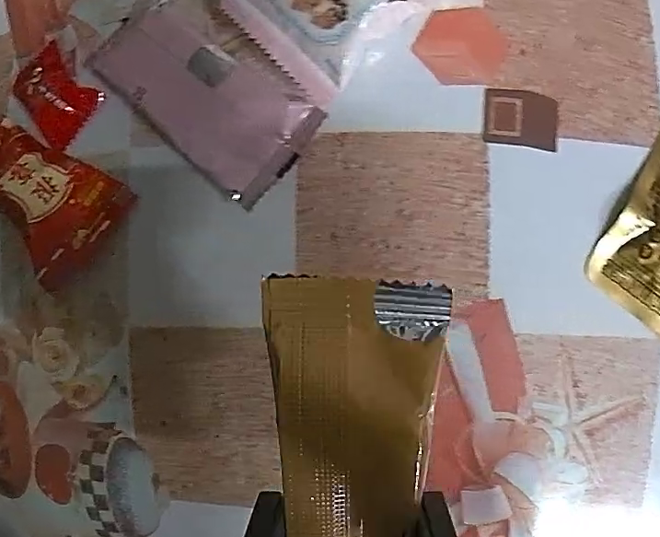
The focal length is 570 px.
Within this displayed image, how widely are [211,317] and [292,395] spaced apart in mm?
125

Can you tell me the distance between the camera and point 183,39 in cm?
22.3

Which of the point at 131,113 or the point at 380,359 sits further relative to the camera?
the point at 131,113

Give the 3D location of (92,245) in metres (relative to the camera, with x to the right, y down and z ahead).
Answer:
(-0.099, -0.012, 0.225)

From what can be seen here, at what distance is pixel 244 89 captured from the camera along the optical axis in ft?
0.715

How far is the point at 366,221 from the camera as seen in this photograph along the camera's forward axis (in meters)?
0.217

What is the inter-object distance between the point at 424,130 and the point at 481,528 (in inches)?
6.34

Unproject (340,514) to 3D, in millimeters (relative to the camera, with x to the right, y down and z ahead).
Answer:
(2, 48, 105)

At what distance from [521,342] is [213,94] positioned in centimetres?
15.5

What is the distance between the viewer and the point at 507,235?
0.210 metres

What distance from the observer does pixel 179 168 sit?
0.226 m

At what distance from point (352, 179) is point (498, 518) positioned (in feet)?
0.485

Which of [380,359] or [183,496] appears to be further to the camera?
[183,496]

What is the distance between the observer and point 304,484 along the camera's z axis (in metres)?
0.105

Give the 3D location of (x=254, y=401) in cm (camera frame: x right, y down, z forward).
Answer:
(-3.0, 5.2, 22.2)

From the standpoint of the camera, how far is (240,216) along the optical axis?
22.3 cm

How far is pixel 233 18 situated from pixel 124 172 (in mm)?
78

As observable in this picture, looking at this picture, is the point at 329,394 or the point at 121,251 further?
the point at 121,251

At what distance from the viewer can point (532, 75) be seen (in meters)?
0.209

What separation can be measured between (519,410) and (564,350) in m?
0.030

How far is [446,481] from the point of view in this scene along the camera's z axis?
0.695ft
